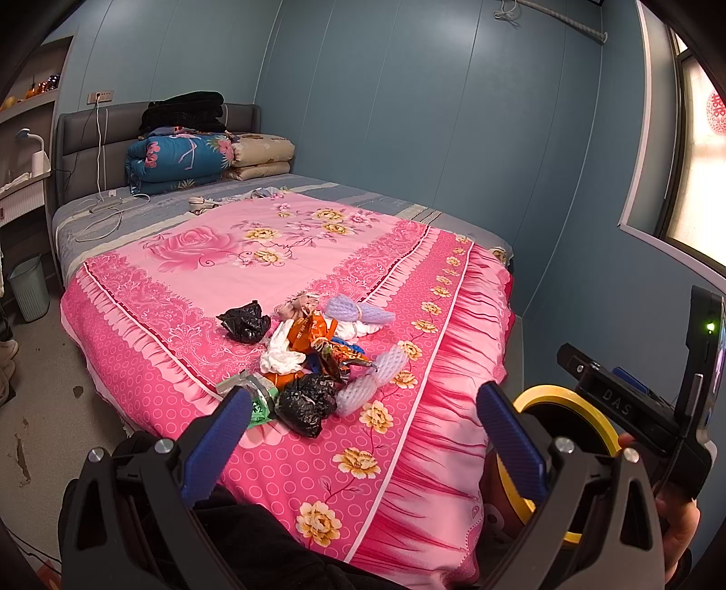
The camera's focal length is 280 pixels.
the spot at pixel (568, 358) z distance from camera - 168 mm
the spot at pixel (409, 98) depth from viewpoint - 1458 mm
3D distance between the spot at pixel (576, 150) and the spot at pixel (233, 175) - 2231 mm
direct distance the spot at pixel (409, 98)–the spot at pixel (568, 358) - 1936 mm
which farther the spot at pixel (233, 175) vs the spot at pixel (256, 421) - The spot at pixel (233, 175)
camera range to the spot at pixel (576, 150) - 1112 mm
